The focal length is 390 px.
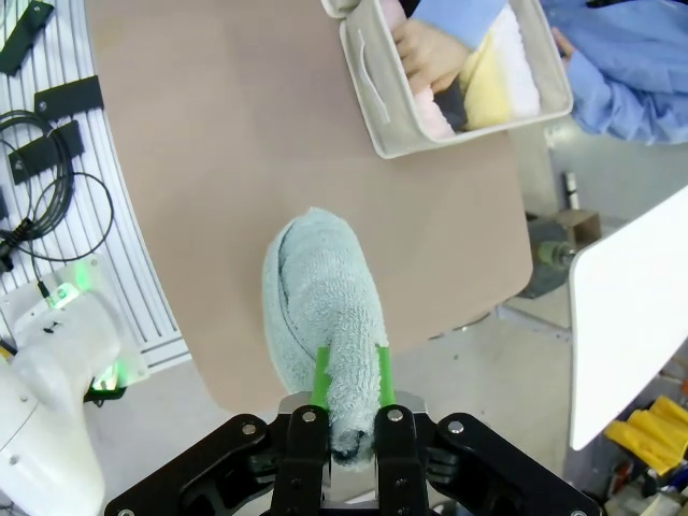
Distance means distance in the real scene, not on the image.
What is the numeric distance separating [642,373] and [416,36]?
1.20 m

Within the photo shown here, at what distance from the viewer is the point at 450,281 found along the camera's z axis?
623mm

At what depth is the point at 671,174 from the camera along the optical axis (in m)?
2.23

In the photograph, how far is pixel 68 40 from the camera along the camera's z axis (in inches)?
18.90

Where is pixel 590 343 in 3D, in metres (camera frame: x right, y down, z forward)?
(0.599, 0.186, 0.810)

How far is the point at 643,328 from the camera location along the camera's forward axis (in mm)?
907

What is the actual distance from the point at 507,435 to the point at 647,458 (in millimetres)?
1241

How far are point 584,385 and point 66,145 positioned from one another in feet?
4.03

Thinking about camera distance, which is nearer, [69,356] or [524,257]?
[69,356]

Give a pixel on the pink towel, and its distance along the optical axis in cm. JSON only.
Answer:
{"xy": [435, 112], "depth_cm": 45.3}

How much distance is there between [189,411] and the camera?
1396mm

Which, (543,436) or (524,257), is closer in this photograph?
(524,257)

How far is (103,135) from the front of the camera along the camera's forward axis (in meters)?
0.54

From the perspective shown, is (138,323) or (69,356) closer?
(69,356)

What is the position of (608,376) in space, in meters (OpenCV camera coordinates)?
(0.729, 0.303, 0.878)

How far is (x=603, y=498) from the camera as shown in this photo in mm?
2662

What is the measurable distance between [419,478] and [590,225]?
2036mm

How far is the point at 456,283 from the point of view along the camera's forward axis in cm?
62.7
